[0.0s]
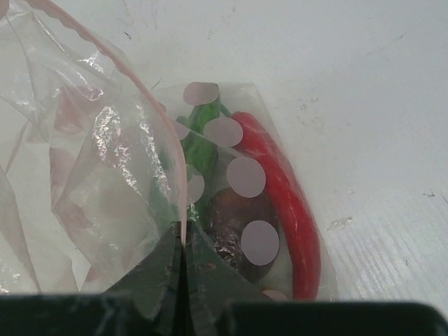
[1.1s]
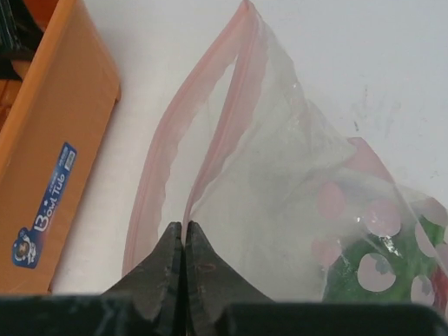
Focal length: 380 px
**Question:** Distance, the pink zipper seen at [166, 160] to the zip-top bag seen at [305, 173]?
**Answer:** 152 mm.

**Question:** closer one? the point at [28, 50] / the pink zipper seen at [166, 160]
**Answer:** The point at [28, 50].

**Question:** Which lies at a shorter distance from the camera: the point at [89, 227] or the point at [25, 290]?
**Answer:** The point at [25, 290].

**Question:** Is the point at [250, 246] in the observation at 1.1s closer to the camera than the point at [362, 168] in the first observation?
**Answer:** Nope.

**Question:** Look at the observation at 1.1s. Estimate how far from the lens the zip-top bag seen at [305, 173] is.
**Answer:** 387 mm.

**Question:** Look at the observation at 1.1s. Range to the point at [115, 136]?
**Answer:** 437 mm.

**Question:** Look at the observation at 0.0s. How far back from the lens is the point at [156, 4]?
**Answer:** 372 mm.

